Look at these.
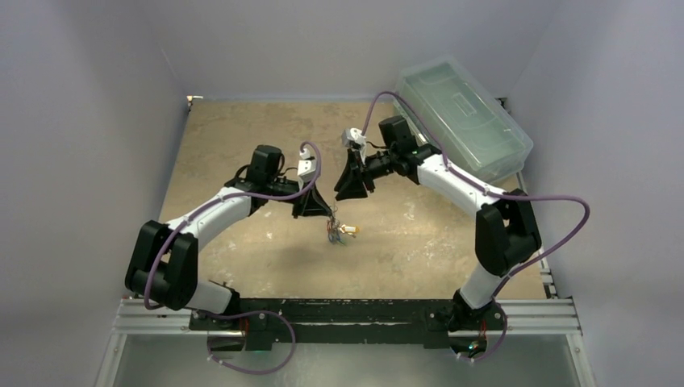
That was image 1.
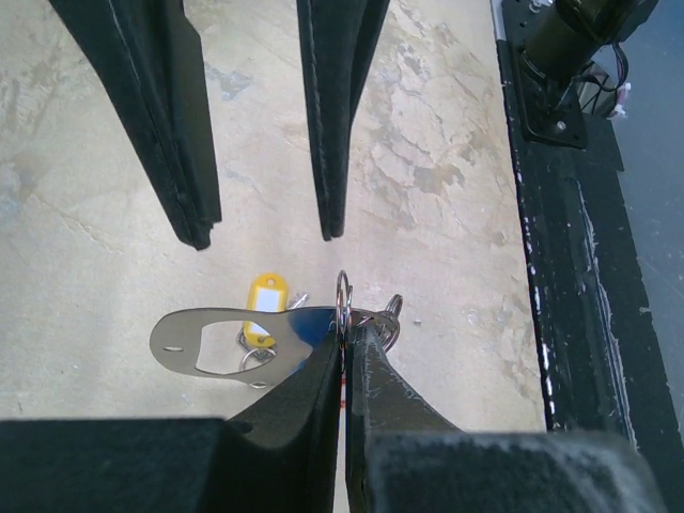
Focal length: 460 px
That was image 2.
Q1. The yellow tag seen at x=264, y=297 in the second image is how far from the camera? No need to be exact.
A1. 30 centimetres

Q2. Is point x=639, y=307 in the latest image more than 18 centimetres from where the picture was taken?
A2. Yes

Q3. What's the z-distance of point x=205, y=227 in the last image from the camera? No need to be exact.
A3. 12 centimetres

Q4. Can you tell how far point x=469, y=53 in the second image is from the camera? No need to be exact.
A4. 45 centimetres

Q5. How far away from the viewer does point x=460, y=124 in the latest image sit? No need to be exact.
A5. 41 centimetres

